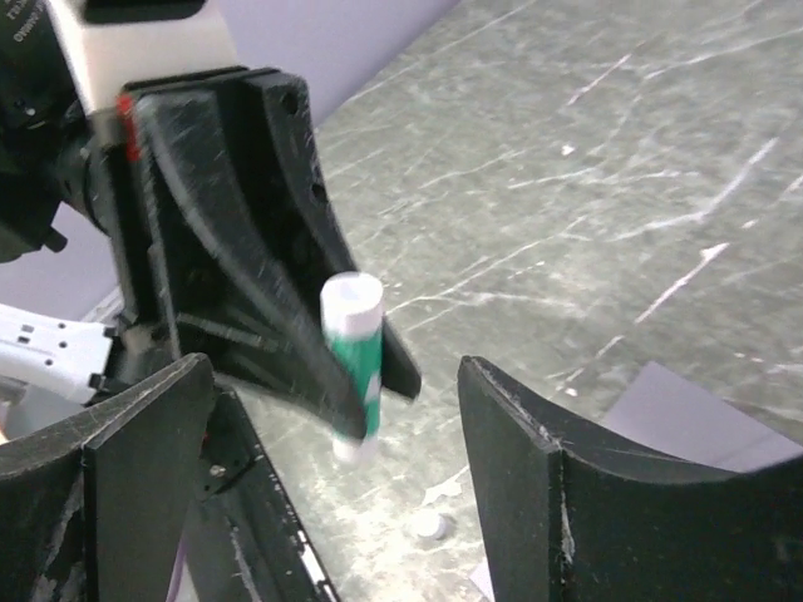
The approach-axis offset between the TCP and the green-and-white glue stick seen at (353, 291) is 0.031m.
